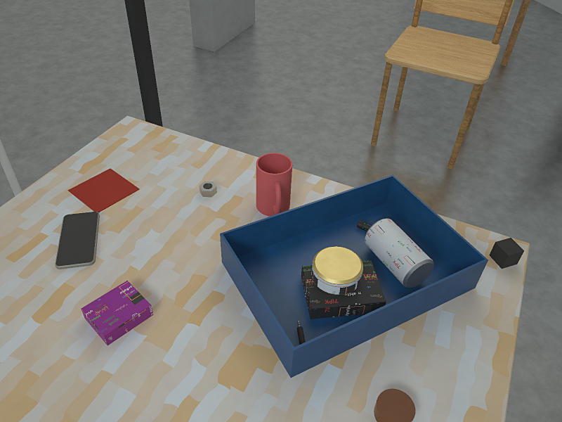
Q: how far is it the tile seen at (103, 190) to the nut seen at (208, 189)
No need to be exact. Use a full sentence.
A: The tile seen at (103, 190) and the nut seen at (208, 189) sit about 22 centimetres from each other.
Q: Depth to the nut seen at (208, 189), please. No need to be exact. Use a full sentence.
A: The camera is separated from the nut seen at (208, 189) by 103 centimetres.
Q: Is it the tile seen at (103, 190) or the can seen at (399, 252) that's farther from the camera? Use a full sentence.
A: Looking at the tile seen at (103, 190) and the can seen at (399, 252), the one further back is the tile.
